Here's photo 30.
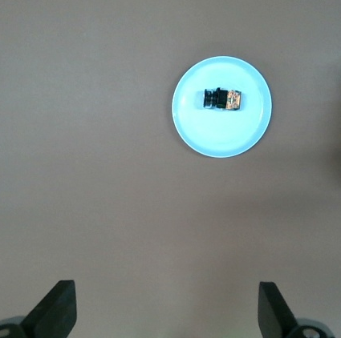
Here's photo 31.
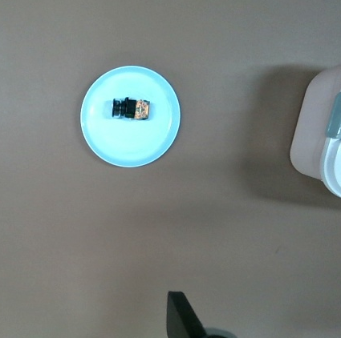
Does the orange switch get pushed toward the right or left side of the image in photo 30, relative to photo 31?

Right

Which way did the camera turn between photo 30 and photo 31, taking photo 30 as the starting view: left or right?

Right

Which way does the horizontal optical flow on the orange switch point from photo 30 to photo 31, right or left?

Left

